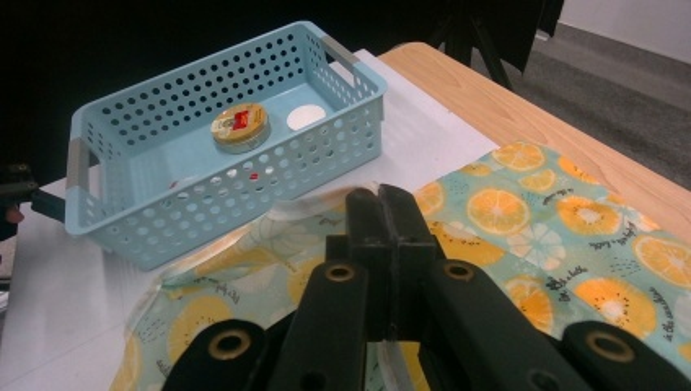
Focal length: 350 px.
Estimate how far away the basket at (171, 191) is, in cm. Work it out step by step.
Actual size: about 29.4 cm
Edge pixels: (65, 210), (372, 71)
Size in pixels = sqrt((372 - 65)^2 + (210 - 71)^2) = 337 px
Distance = focal length * actual size / size in pixels = 350 * 29.4 / 337 = 30.5 cm
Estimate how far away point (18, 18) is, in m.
0.701
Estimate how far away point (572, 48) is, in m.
1.521
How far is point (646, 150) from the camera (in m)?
1.112
